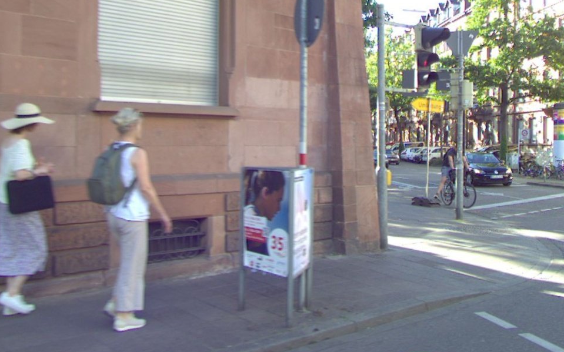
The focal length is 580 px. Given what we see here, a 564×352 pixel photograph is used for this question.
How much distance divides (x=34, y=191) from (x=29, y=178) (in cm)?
12

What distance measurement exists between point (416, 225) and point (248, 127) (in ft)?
16.5

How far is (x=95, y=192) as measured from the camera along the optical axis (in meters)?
4.47

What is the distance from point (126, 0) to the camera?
6.35 meters

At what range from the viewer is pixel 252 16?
282 inches

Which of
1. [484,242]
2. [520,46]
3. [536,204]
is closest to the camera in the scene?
[484,242]

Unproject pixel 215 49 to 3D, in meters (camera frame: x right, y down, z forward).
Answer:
(-0.82, -1.51, 7.10)

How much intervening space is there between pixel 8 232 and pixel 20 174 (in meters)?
0.50

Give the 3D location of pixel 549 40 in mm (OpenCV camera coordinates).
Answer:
(17050, -8292, 36906)

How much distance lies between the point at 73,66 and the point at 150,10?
1.23m

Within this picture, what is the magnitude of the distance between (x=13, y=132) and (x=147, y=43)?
2049 mm

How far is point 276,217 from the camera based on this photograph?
16.2 feet

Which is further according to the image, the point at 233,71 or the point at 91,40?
the point at 233,71

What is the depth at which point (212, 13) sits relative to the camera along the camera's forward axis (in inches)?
278

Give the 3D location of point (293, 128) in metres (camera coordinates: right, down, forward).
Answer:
(0.16, -0.60, 7.69)

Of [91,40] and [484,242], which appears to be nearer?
[91,40]

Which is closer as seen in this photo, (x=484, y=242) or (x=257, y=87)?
(x=257, y=87)

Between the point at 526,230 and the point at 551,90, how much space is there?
30404 mm

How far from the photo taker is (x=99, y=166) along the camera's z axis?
14.6ft

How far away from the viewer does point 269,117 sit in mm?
7411

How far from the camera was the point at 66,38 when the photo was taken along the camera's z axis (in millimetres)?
5688

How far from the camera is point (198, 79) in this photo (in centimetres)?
699

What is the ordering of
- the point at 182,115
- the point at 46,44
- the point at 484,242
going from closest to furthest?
the point at 46,44 < the point at 182,115 < the point at 484,242
